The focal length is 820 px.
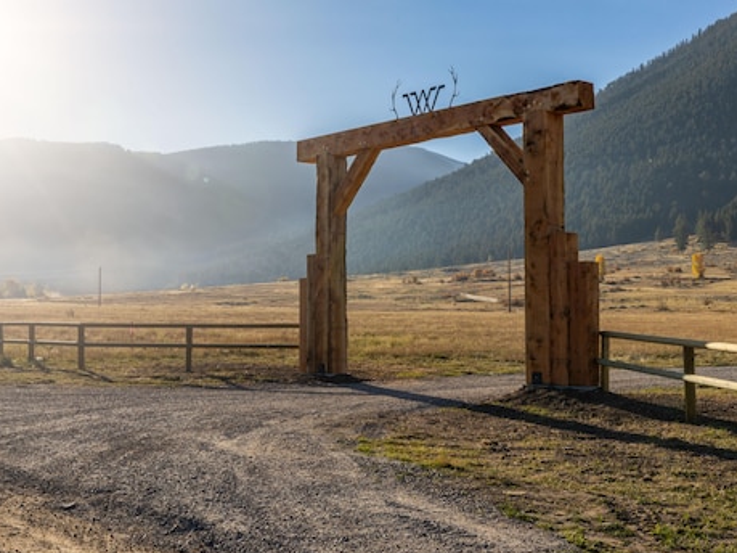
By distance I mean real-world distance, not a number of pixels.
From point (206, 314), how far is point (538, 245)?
1890 inches

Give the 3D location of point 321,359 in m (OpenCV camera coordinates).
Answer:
(-1.01, 1.81, 17.97)

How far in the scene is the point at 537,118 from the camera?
524 inches

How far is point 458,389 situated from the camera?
1550 cm

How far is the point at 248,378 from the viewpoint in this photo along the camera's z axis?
1782cm

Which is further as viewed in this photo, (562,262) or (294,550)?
(562,262)

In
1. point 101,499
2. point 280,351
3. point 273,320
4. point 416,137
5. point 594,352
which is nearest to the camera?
point 101,499

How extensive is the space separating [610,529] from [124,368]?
15.9 m

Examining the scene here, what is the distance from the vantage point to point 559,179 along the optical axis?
13.2m

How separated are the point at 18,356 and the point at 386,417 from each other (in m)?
15.4

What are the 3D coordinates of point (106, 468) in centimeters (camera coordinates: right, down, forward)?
(-270, 198, 862)

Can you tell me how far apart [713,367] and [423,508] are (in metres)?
16.6

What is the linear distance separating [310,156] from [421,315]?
34140 millimetres

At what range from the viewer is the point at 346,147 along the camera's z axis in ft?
56.3

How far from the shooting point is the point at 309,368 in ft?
59.4

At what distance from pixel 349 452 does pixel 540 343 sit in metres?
5.15

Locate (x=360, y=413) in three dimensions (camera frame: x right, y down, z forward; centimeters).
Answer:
(-12, 205, 1226)

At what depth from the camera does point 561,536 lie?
6068 millimetres

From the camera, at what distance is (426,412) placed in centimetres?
1246

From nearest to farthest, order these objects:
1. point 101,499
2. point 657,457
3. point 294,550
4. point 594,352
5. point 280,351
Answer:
point 294,550
point 101,499
point 657,457
point 594,352
point 280,351

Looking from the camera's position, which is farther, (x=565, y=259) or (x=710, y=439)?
(x=565, y=259)

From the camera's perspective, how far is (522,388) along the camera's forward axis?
13621mm

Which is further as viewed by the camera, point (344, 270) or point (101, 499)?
point (344, 270)
